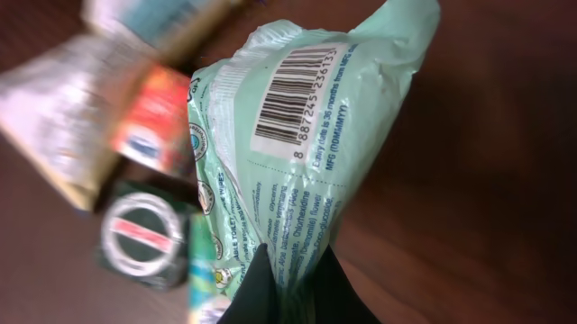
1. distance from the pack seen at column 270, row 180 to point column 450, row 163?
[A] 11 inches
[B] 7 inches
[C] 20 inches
B
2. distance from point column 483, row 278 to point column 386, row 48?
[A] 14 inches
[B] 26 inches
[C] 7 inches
C
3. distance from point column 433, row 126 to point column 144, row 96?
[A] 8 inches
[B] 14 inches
A
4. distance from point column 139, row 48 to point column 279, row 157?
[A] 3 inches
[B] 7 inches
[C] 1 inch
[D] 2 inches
B
